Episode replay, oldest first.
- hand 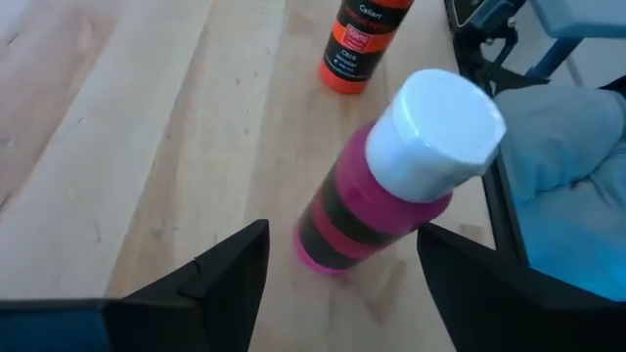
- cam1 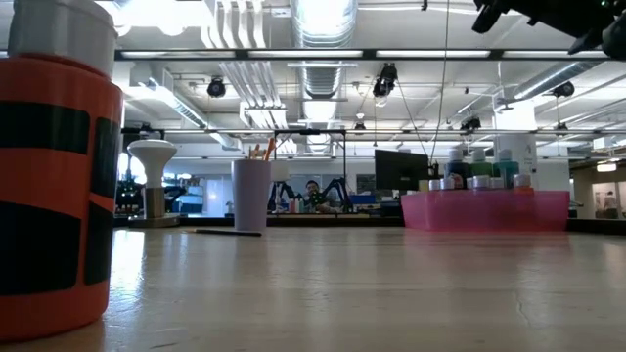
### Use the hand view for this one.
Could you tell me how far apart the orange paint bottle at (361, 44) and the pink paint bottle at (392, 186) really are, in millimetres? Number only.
116

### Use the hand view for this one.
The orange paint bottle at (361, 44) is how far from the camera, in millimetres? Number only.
167

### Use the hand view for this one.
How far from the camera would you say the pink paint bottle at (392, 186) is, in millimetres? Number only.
76

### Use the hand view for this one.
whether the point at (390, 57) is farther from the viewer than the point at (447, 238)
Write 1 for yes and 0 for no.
1

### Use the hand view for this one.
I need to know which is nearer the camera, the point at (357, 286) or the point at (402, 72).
point at (357, 286)

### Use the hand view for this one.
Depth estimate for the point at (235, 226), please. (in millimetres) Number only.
148

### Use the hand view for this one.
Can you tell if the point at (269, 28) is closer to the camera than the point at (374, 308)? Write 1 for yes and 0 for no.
0

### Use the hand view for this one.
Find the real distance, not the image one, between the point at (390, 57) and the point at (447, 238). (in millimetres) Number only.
182

